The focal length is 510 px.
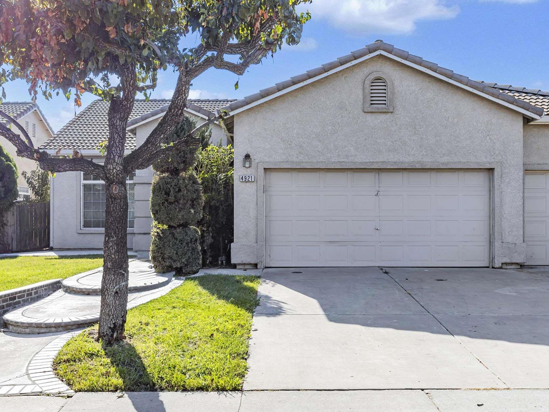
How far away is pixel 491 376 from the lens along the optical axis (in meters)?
4.94

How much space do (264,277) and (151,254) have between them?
252 centimetres

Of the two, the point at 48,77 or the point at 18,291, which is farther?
the point at 18,291

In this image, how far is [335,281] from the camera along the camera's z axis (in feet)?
32.9

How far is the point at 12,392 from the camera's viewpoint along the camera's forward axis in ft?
15.4

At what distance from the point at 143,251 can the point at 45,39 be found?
9.91m

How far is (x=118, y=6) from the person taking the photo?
486 centimetres

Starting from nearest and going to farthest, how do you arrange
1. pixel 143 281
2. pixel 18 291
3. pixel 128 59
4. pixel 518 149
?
pixel 128 59 → pixel 18 291 → pixel 143 281 → pixel 518 149

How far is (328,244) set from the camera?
11.8m

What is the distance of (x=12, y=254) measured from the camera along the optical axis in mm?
15990

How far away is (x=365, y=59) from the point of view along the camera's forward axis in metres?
11.3

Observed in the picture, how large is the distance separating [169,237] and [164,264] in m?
0.59

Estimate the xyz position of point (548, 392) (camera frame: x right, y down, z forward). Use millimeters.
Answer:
(2433, 1656, 4520)

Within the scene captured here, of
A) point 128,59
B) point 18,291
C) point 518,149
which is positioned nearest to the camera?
point 128,59

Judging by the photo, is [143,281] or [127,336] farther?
[143,281]

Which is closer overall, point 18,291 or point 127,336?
point 127,336

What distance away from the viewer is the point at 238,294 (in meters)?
8.57

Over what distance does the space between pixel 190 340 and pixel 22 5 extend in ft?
13.2

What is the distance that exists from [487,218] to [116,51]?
31.2 feet

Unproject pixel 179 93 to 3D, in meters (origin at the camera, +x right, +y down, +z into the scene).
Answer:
(-1.11, -1.31, 5.94)

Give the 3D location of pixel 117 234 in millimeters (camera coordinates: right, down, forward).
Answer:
(-1818, 326, 5874)

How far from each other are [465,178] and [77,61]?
9.19m

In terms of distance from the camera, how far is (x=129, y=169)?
5.87 metres
